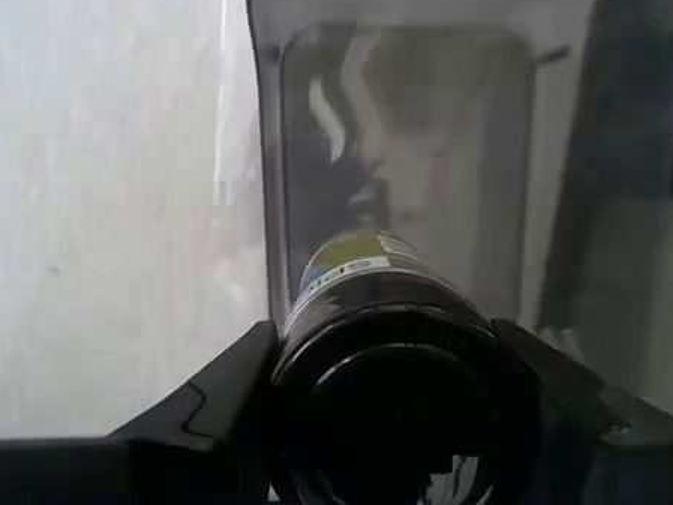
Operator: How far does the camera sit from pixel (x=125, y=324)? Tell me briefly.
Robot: The estimated depth of pixel (x=125, y=324) from the camera is 23.5 cm.
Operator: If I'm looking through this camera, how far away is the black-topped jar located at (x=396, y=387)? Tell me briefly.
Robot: From the lens, the black-topped jar located at (x=396, y=387) is about 7.6 cm away.
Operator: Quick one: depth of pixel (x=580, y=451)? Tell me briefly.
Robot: Pixel (x=580, y=451) sits 6.5 cm from the camera.
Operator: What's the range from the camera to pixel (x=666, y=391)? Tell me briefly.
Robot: Seen from the camera, pixel (x=666, y=391) lies at a depth of 27.9 cm.
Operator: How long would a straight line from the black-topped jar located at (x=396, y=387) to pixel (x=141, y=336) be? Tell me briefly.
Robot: Between the black-topped jar located at (x=396, y=387) and pixel (x=141, y=336), the distance is 19.3 cm.
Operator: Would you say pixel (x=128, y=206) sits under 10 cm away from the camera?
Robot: no
